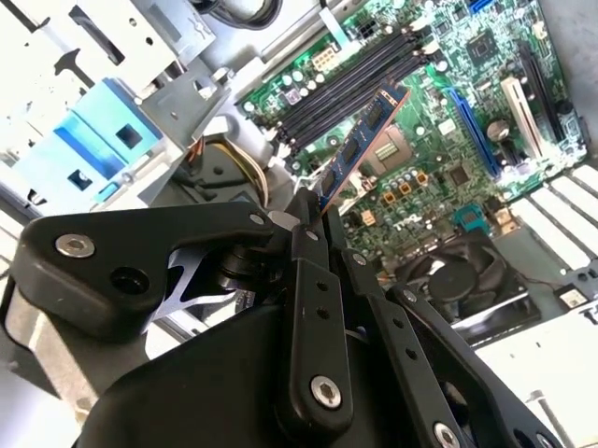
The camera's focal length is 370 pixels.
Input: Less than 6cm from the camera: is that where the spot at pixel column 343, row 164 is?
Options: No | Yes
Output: No
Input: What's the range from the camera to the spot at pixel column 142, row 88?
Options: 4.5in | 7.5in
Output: 7.5in
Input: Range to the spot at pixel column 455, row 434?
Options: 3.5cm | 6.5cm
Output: 6.5cm
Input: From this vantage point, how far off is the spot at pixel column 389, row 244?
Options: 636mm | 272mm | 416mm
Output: 416mm
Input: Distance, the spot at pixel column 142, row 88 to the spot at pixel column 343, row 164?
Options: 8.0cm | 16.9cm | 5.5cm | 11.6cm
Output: 11.6cm
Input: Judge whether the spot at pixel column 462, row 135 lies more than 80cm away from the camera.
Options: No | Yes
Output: No
